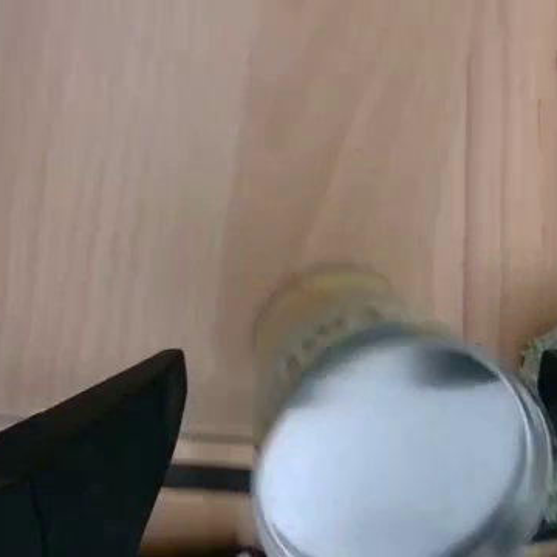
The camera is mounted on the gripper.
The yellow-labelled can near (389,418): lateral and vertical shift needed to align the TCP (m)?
right 0.004 / down 0.010
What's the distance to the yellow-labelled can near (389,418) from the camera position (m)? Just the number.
0.108
